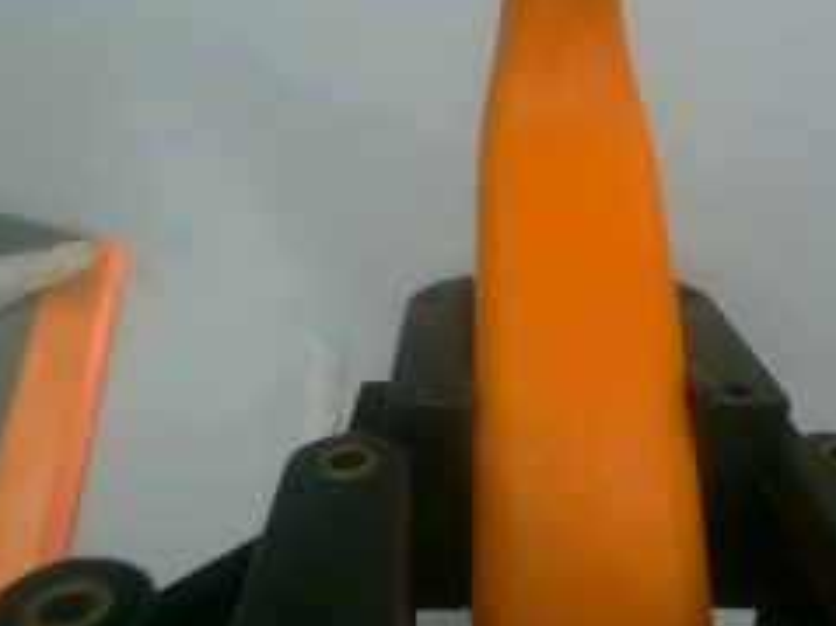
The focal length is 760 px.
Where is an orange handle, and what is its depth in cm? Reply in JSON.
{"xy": [592, 564], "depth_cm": 7.2}
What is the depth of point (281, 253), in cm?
18.7
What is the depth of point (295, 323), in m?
0.18
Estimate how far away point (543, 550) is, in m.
0.07
